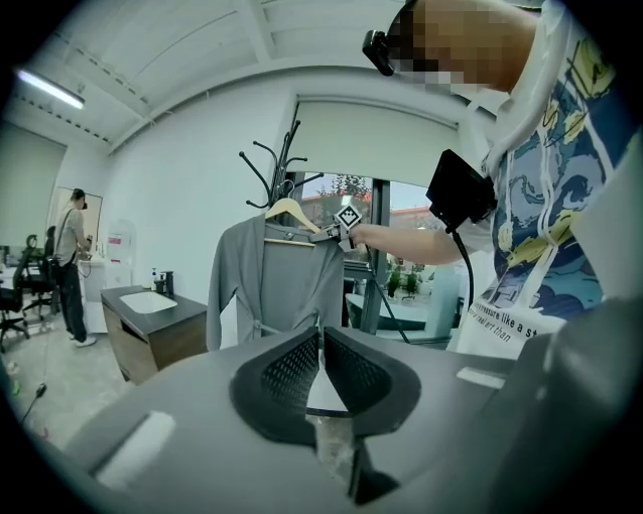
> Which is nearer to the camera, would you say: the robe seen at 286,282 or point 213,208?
robe seen at 286,282
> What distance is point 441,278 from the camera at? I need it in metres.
1.142
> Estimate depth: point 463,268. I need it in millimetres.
1093
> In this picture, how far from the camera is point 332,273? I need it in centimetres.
55.2
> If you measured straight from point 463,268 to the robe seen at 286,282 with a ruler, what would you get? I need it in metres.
1.520
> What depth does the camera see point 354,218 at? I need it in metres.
0.487
